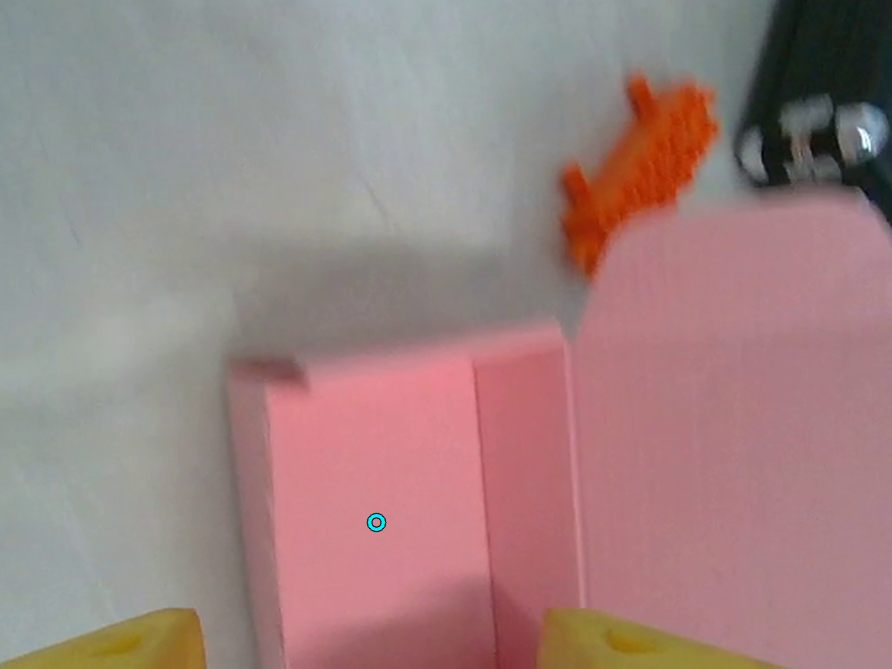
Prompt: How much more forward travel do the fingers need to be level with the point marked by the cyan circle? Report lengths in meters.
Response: 0.127

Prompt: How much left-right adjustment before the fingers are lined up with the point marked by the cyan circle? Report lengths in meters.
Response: 0.003 to the right

